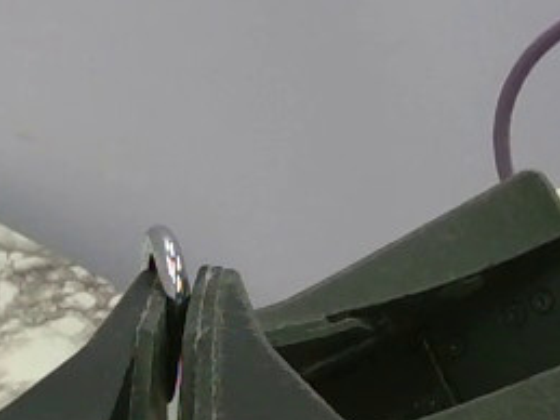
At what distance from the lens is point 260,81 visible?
2.475 ft

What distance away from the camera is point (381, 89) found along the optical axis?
0.73 metres

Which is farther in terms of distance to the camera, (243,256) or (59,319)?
(243,256)

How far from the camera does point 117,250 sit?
0.85m

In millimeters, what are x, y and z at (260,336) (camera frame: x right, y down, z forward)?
(-3, 16, 109)

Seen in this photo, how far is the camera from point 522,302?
22.6 cm

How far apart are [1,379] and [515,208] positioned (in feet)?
1.72

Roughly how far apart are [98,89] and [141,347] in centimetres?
72.7

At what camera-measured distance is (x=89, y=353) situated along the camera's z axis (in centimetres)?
10.1

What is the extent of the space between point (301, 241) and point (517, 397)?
597 mm

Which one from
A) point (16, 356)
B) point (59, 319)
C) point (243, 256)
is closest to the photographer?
point (16, 356)

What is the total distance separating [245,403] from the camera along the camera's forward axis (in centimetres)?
8.6

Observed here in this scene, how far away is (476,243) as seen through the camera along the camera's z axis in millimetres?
219

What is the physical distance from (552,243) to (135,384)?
0.506 ft

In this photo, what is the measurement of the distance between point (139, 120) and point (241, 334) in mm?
709

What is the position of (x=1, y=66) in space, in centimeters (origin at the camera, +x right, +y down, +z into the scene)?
(-27.7, -14.2, 81.9)

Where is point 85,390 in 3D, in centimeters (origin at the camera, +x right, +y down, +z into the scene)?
(-2.1, 1.9, 8.9)

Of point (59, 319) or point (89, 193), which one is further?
point (89, 193)

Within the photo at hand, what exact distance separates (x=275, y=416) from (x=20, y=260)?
748mm

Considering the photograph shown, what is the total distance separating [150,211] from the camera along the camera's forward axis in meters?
0.83

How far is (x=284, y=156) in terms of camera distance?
77.3cm

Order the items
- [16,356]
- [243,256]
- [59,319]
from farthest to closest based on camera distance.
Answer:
[243,256] > [59,319] > [16,356]
